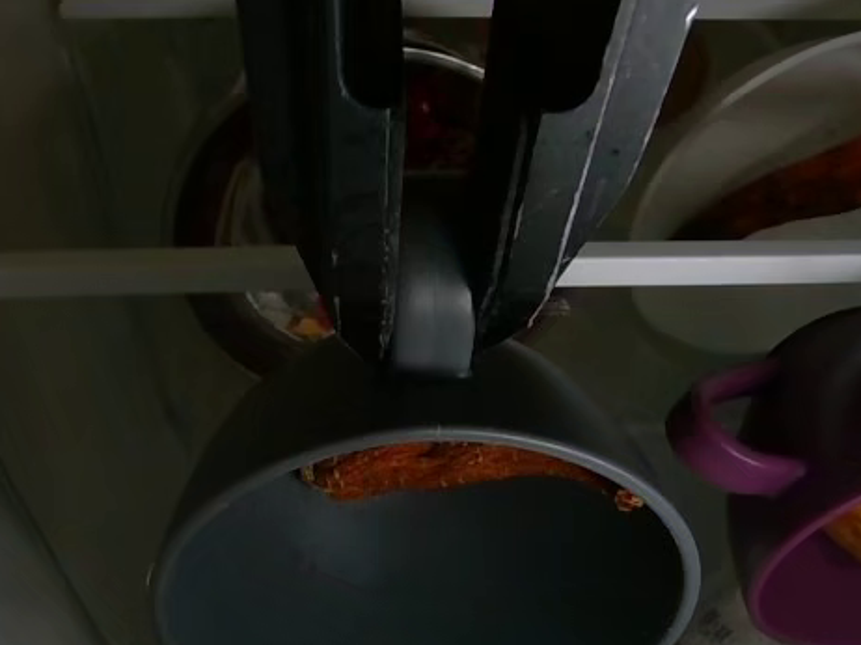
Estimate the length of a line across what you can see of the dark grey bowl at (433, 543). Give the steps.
True size ≈ 8.7 cm
Edge pixels: (170, 541), (694, 546)
Apparent size = √((694 - 170)² + (546 - 541)²) = 524 px
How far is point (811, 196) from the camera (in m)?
0.334
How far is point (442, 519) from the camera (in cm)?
19.8
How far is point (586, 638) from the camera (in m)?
0.165
